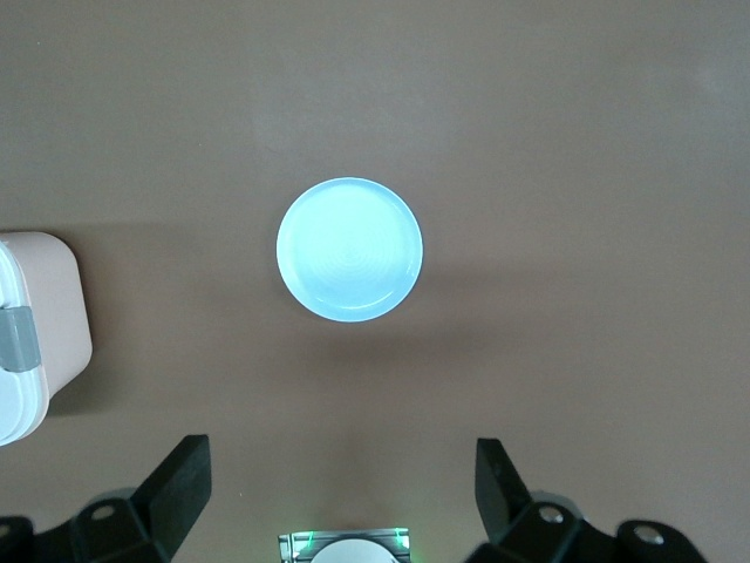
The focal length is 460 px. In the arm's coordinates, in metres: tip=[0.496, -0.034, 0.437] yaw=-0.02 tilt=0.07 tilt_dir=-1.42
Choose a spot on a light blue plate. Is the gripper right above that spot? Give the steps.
Light blue plate: at (349, 237)
Going straight down, the gripper lands at: (361, 266)
Offset right in the image ≈ -0.015 m
Offset up in the image ≈ 0.038 m
Image right, in the arm's axes = (cos(yaw), sin(yaw)) = (cos(-0.02), sin(-0.02)) = (1.000, -0.020)
Image up, in the arm's axes = (-sin(yaw), cos(yaw)) = (0.020, 1.000)
Move = offset right * image right + offset up * image up = -0.015 * (1.000, -0.020) + 0.038 * (0.020, 1.000) = (-0.014, 0.038) m
Goal = tip + move = (0.496, -0.034) + (-0.014, 0.038) = (0.482, 0.004) m
Length of the move = sqrt((-0.014)^2 + 0.038^2) = 0.040 m
Lined up (within 0.02 m)? 0.040 >= 0.02, so no
